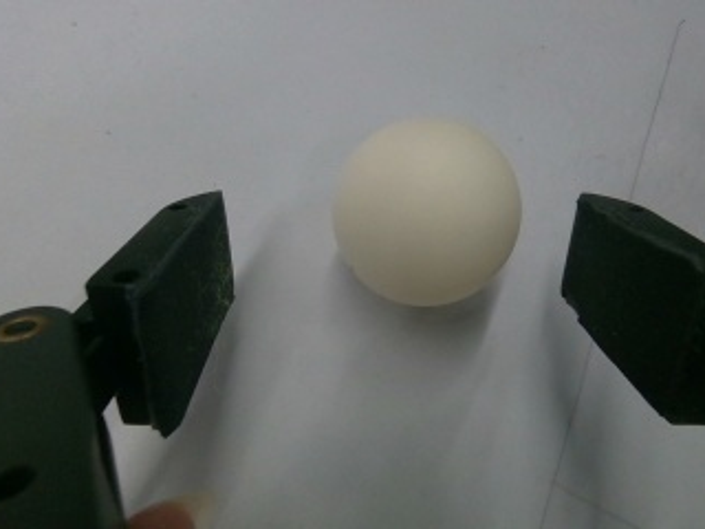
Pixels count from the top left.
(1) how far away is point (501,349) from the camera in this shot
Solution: 11.2 cm
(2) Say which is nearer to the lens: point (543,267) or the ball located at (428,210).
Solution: the ball located at (428,210)
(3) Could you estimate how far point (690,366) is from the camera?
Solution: 7.2 cm
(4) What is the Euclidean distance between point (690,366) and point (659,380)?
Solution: 0.6 cm
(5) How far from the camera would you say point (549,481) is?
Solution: 9.9 cm
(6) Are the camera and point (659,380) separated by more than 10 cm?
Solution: no
